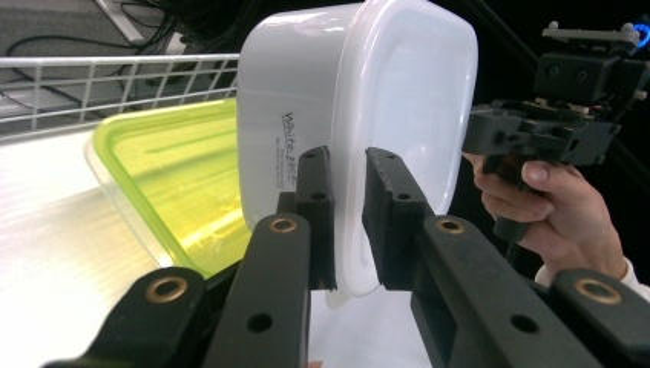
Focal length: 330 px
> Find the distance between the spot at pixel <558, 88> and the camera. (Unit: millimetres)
247
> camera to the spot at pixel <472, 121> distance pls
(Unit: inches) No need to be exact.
8
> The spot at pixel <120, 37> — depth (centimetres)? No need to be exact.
138
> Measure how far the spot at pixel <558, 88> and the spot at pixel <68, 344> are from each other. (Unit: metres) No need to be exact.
0.34
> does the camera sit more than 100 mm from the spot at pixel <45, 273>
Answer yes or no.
Yes
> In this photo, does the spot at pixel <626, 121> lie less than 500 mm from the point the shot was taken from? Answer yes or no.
No
